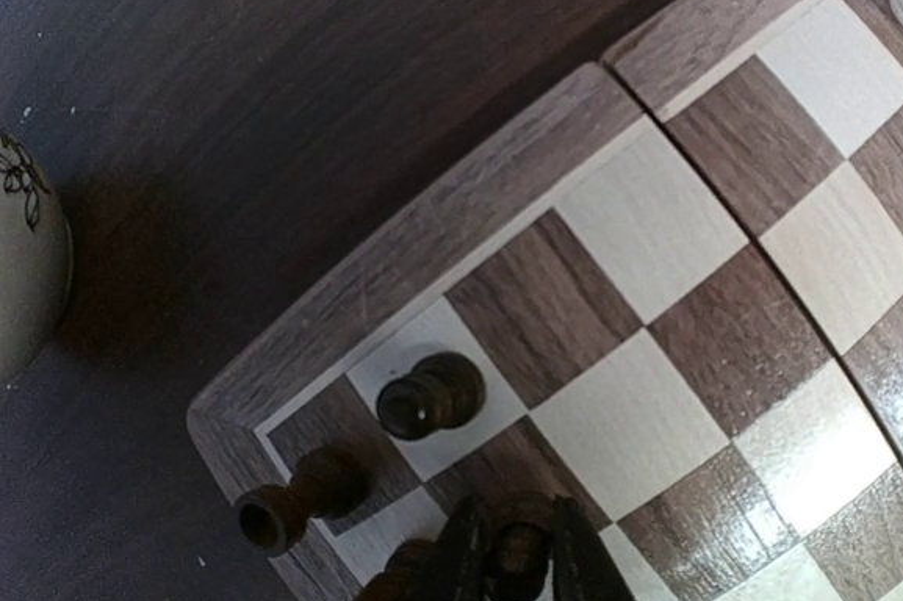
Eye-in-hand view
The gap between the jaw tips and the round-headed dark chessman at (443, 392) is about 3.1 cm.
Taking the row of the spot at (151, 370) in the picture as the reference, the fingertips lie below it.
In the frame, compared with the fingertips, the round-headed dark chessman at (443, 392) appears higher.
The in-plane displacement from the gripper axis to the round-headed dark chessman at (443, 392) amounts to 1.4 cm left and 2.7 cm up.
